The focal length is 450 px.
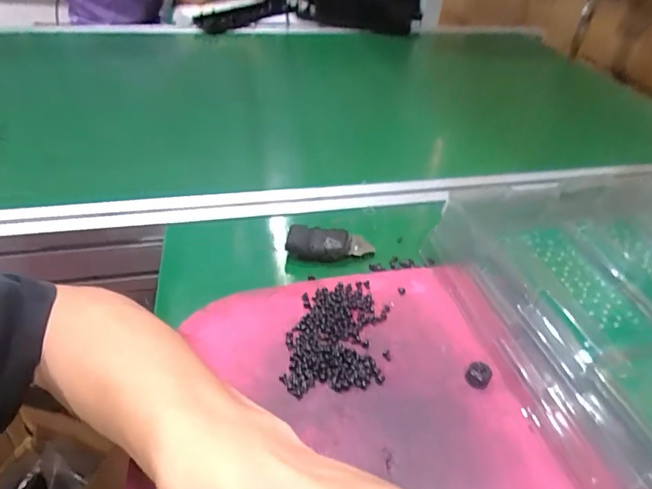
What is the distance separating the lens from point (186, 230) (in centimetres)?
40.9

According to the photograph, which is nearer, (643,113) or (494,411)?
(494,411)

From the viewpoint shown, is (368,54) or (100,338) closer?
(100,338)

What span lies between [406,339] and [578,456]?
0.11 meters

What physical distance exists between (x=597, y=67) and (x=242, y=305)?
1294mm

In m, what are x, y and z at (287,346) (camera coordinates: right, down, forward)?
(-0.025, 0.066, 0.292)

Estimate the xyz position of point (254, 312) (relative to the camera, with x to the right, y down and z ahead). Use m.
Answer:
(-0.050, 0.048, 0.313)

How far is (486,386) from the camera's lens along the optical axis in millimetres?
276

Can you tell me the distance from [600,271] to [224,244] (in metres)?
0.30

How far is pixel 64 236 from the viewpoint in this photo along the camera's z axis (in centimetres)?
40.0

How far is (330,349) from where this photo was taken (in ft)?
0.94

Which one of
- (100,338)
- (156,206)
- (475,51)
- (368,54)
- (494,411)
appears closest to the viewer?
(100,338)

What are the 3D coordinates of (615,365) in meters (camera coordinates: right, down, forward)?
(0.156, 0.065, 0.241)

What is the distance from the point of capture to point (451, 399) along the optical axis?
0.27m

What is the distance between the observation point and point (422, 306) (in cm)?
32.5

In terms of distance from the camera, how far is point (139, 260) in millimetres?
433

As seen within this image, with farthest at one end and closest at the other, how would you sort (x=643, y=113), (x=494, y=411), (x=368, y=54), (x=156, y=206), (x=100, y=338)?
1. (x=643, y=113)
2. (x=368, y=54)
3. (x=156, y=206)
4. (x=494, y=411)
5. (x=100, y=338)

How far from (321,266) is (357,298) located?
5.8cm

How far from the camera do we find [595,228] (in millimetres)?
329

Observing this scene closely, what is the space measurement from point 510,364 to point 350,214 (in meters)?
0.20

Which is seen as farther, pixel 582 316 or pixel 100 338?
pixel 582 316

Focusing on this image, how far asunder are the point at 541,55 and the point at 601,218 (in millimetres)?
977

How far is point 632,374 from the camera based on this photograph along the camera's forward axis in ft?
0.78
